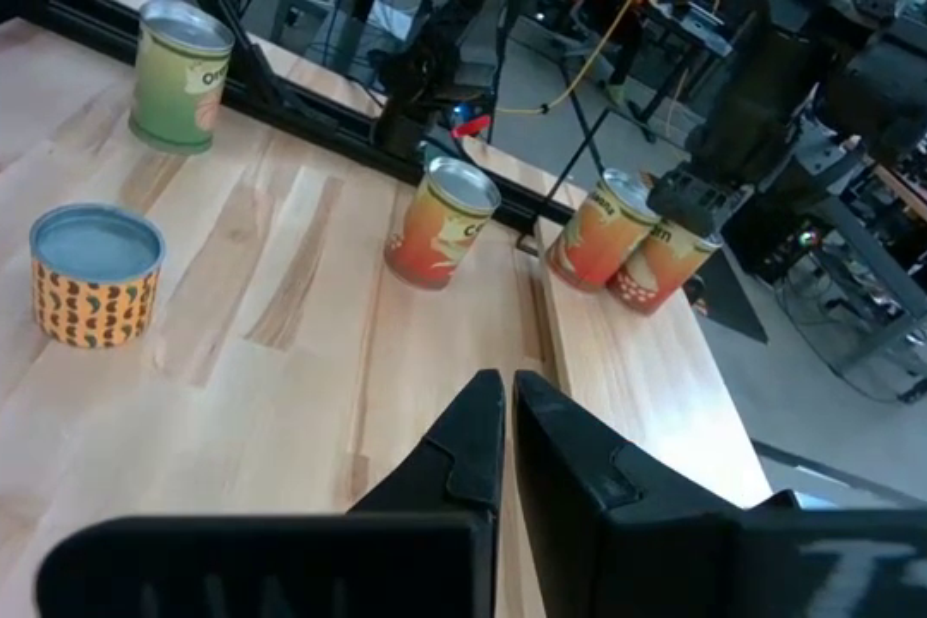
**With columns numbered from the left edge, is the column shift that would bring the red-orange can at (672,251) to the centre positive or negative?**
Negative.

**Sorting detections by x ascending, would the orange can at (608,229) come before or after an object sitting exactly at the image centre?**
After.

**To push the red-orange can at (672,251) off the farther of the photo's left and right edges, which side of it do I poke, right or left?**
Right.

